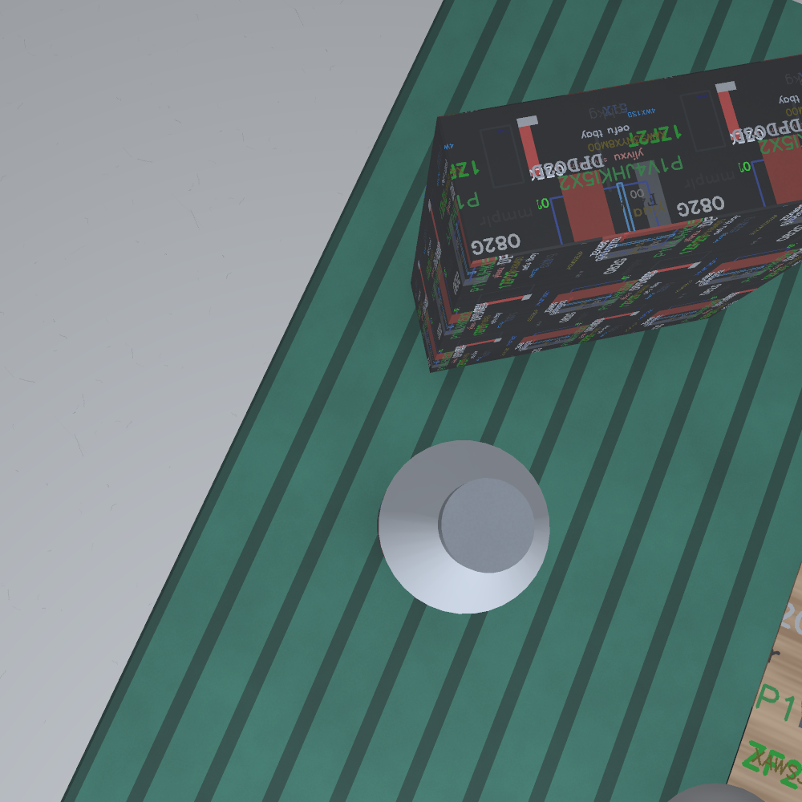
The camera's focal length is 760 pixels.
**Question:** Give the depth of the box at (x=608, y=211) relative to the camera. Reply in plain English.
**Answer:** Its depth is about 272 mm.

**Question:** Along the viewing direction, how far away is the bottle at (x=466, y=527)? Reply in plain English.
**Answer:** 241 mm or so.

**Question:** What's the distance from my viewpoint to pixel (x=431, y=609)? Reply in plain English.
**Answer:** The camera is 434 mm from pixel (x=431, y=609).

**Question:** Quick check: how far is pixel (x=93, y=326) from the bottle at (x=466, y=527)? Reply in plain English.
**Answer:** That's roughly 968 mm.

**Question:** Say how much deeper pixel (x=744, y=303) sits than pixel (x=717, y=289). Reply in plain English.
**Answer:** Pixel (x=744, y=303) is farther by 81 mm.

